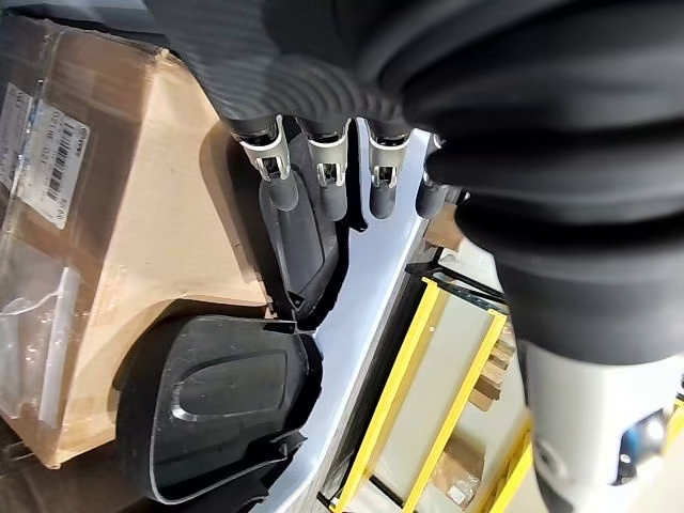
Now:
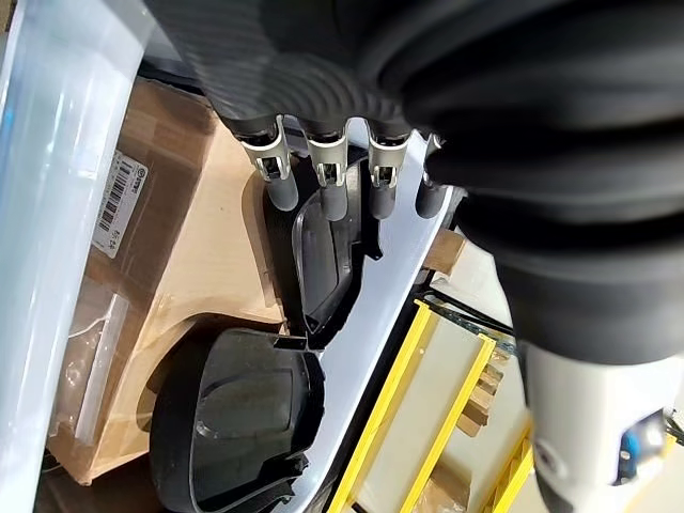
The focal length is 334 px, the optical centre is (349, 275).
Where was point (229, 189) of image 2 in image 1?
[180, 148]
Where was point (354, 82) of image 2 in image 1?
on the gripper
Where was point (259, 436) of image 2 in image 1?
[246, 416]
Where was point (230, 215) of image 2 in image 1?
[185, 178]
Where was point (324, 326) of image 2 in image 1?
[315, 307]
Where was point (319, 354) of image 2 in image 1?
[312, 334]
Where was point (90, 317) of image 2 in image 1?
[42, 293]
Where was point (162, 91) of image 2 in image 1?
[100, 40]
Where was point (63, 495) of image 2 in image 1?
[34, 478]
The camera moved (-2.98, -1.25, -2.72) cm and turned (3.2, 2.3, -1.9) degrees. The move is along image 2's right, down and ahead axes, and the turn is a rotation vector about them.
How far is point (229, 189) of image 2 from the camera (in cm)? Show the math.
In image 1: (180, 148)
Lens distortion: small
Corrected for the turn = (180, 148) rotated by (-3.2, -2.3, 1.9) degrees = (170, 161)
Disparity in x = 170 - 229 = -59 px
Pixels from centre = 170 - 349 = -179 px
Depth = (focal length × move right - pixels from centre × move ahead) / disparity = (334 × (-2.98) - (-179) × (-2.72)) / (-59) = (-995.32 - 486.88) / (-59) = -1482.2 / (-59) = 25.1 cm
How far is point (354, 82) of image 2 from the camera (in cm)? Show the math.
In image 1: it moves with the camera, so can't triangulate
Estimated depth ≈ 7.3 cm
